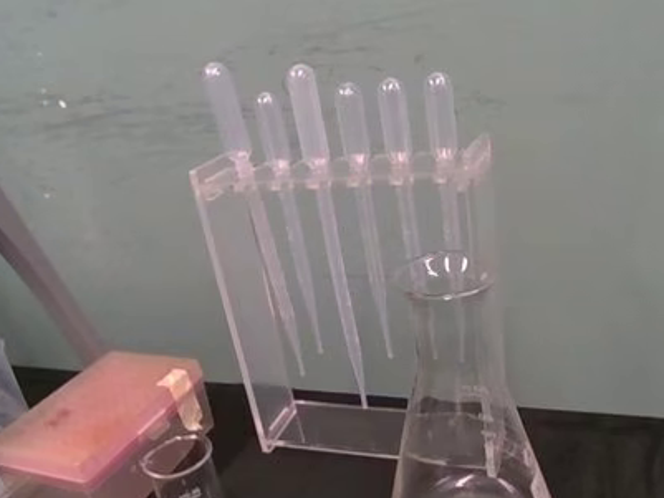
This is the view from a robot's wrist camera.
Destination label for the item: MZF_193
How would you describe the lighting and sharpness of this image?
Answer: Dim lighting, slightly soft focus
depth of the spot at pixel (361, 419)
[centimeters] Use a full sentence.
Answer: The estimated depth of the spot at pixel (361, 419) from the camera is 43.0 centimetres.
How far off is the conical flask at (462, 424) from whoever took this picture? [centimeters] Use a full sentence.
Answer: From the lens, the conical flask at (462, 424) is about 30.2 centimetres away.
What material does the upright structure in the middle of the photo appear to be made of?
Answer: It appears to be made of clear plastic.
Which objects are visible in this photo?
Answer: The photo shows a clear rack holding six dropper pipettes, a conical flask, a small glass vessel and a box with a pinkish-orange lid.
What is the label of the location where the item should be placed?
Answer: The item should be placed at the location labelled MZF_193.
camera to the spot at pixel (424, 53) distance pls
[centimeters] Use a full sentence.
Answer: Seen from the camera, the spot at pixel (424, 53) lies at a depth of 62.2 centimetres.
